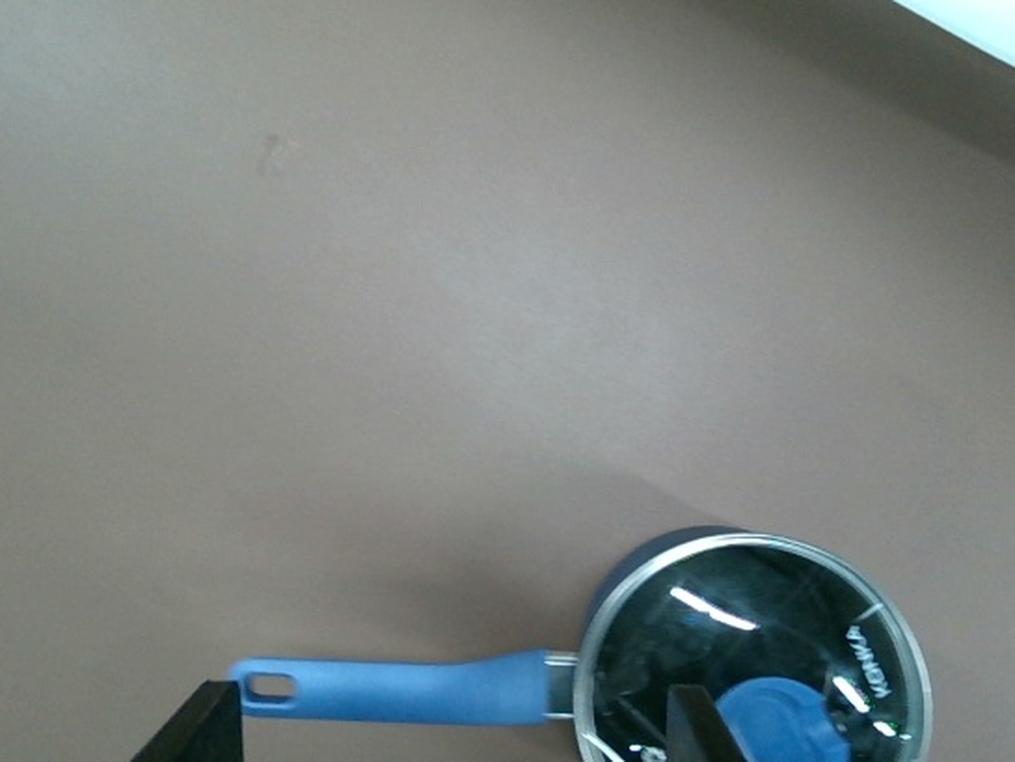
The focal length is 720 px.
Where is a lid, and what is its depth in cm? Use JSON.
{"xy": [805, 658], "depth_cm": 35.5}
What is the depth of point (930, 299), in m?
0.439
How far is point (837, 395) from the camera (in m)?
0.443
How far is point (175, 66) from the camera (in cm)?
48.1
